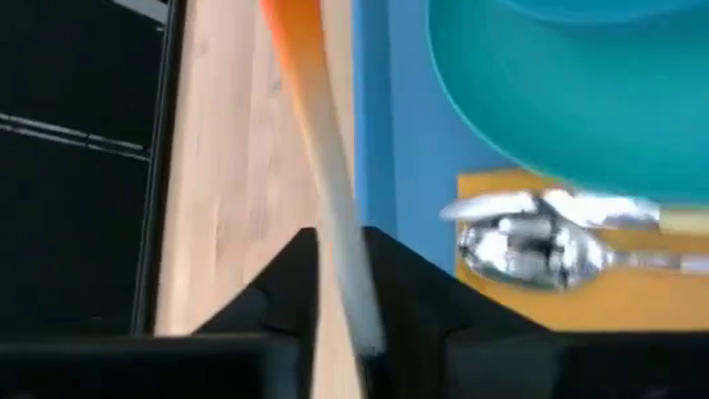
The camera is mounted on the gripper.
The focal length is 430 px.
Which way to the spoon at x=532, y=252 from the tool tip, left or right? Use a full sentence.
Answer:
To grasp the spoon at x=532, y=252, the jaws have to slide right.
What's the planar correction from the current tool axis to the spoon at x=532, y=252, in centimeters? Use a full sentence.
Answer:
Move the gripper 11.1 cm to the right and 5.9 cm down.
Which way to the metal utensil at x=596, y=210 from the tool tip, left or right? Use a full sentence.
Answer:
To grasp the metal utensil at x=596, y=210, the jaws have to slide right.
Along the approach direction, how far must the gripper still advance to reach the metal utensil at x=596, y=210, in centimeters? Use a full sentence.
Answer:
The axial distance from the jaws to the metal utensil at x=596, y=210 is 9.0 cm.
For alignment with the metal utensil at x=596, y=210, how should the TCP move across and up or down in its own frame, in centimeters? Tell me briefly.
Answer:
Move 13.7 cm to the right and 3.4 cm down.
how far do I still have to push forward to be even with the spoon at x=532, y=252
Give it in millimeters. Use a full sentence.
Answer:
The approach-axis offset between the TCP and the spoon at x=532, y=252 is 92 mm.
